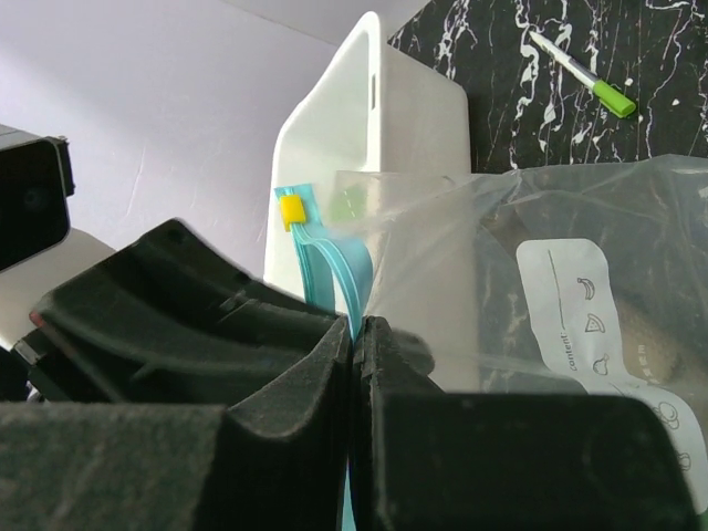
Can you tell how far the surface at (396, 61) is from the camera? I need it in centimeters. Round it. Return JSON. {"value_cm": 48}
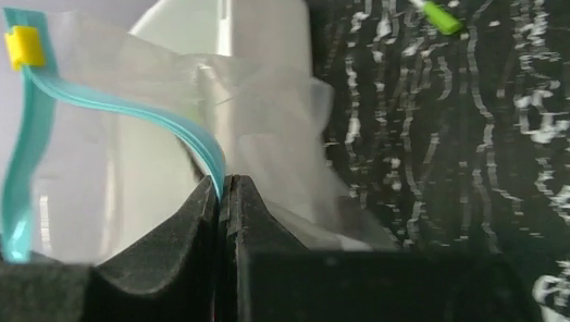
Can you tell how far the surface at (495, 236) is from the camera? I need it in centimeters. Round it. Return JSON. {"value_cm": 37}
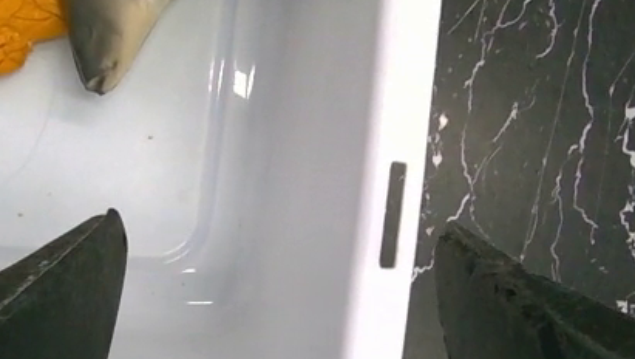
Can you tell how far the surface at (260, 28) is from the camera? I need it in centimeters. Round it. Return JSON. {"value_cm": 36}
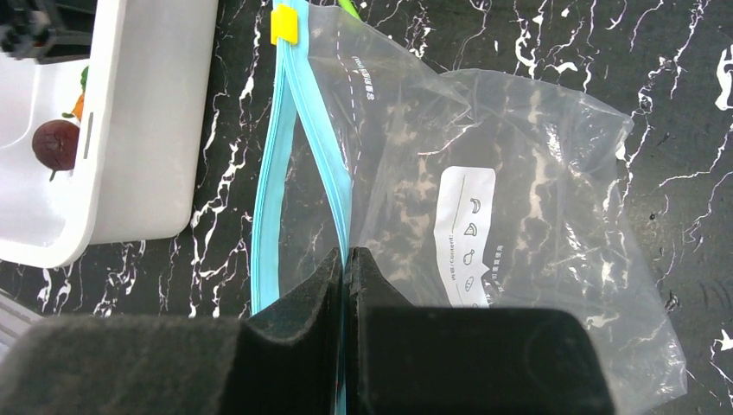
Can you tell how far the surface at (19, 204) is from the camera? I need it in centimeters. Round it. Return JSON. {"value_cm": 47}
